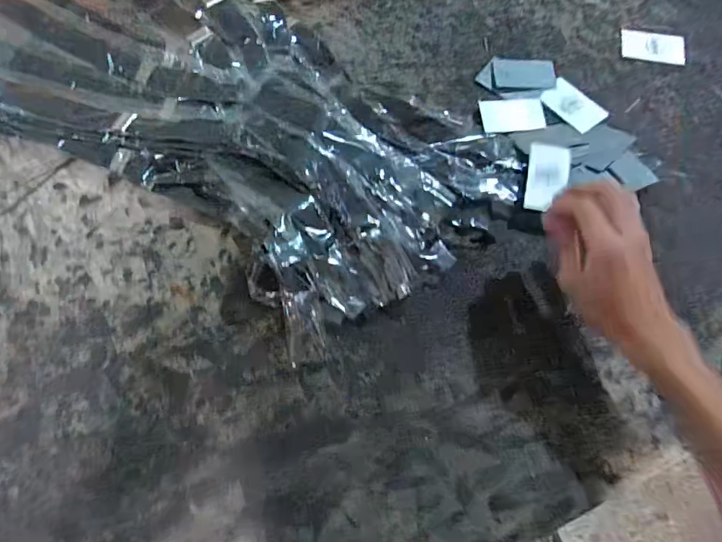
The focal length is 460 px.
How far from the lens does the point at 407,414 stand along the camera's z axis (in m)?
0.430

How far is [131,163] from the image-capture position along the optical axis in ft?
1.595

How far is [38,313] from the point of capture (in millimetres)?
452

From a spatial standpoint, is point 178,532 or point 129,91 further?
point 129,91

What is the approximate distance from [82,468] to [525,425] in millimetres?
412

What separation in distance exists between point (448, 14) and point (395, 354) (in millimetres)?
420

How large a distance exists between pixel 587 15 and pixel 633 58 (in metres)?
0.082

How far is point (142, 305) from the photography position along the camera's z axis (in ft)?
1.497

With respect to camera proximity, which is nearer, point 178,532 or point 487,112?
point 178,532

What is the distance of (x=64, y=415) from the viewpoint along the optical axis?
0.421 m

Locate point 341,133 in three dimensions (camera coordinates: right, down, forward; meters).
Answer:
(-0.019, -0.133, 0.443)

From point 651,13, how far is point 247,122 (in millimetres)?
507

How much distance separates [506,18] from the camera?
22.14 inches

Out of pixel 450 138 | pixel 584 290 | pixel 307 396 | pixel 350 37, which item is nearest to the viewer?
pixel 584 290

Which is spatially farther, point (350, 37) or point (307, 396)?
point (350, 37)

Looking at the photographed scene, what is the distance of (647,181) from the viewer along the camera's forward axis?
0.480 meters

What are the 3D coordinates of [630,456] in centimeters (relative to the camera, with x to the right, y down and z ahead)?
(24.1, 16.6, 41.7)

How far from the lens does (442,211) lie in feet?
1.504

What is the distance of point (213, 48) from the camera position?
491 mm

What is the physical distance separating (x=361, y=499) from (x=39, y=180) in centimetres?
48.0

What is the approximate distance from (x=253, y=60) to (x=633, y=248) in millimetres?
401

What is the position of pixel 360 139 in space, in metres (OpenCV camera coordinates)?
(-0.001, -0.129, 0.447)

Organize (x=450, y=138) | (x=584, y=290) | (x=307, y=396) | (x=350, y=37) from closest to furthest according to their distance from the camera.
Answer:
(x=584, y=290) → (x=307, y=396) → (x=450, y=138) → (x=350, y=37)
